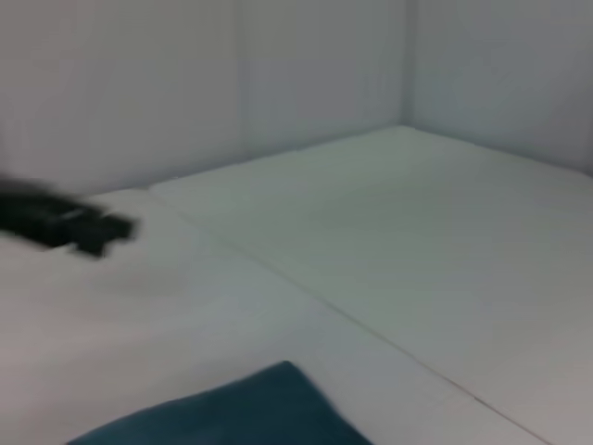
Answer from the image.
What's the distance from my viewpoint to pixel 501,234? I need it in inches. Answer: approx. 28.8 inches
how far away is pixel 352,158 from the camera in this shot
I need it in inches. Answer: approx. 39.4 inches
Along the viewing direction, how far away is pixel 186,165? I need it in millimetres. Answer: approx. 898 millimetres
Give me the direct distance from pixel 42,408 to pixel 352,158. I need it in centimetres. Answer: approx. 69.2 centimetres
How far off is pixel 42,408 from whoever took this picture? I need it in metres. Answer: approx. 0.426 metres
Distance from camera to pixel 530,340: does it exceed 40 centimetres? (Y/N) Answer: Y
